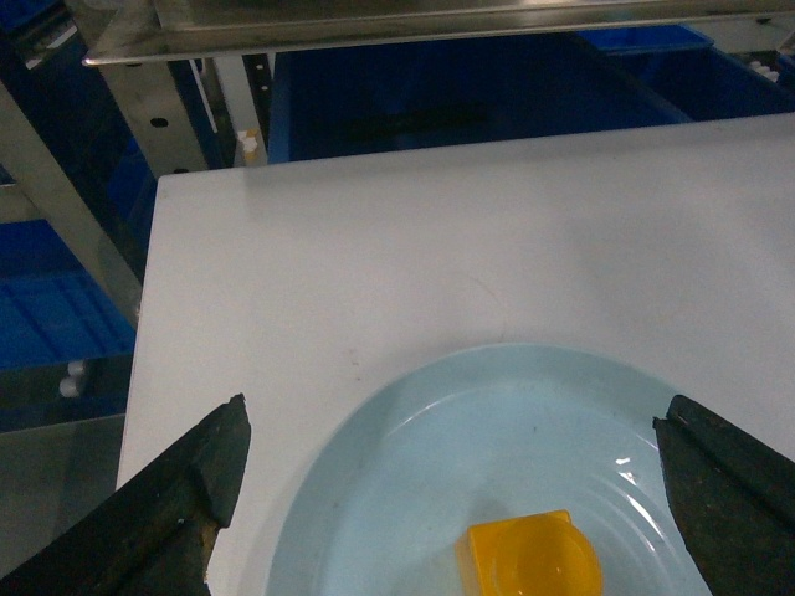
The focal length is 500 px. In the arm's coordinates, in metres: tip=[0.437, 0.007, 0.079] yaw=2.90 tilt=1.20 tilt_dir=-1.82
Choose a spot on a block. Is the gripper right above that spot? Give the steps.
Block: pixel (532, 560)
Spot straight below the gripper: (434, 542)
Error right in the image ≈ 0.022 m
Error up in the image ≈ -0.017 m
Image right, in the arm's axes = (cos(yaw), sin(yaw)) = (cos(2.90), sin(2.90)) = (-0.971, 0.239)
Image up, in the arm's axes = (-sin(yaw), cos(yaw)) = (-0.239, -0.971)
Move = error right × image right + error up × image up = 0.022 × (-0.971, 0.239) + (-0.017) × (-0.239, -0.971) = (-0.017, 0.022) m
Target = tip + move = (0.437, 0.007) + (-0.017, 0.022) = (0.420, 0.029) m
Distance to move = √((-0.017)² + 0.022²) = 0.028 m
Lined up (within 0.02 m)? 0.028 ≥ 0.02, so no
